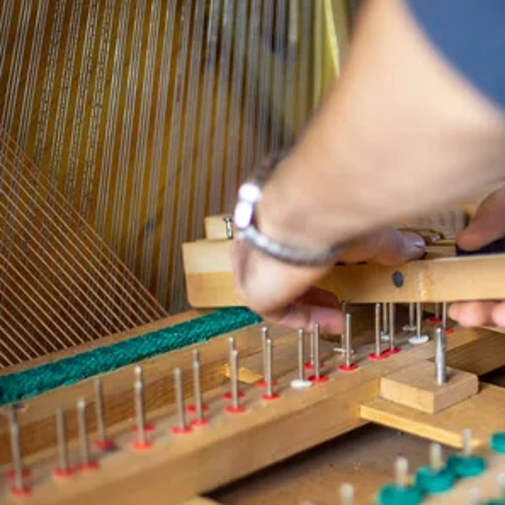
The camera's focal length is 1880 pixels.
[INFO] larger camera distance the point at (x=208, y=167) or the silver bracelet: point at (x=208, y=167)
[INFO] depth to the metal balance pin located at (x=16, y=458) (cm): 94
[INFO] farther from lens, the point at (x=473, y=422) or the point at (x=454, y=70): point at (x=473, y=422)
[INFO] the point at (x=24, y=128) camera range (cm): 116
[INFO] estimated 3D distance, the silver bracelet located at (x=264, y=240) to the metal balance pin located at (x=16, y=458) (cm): 17
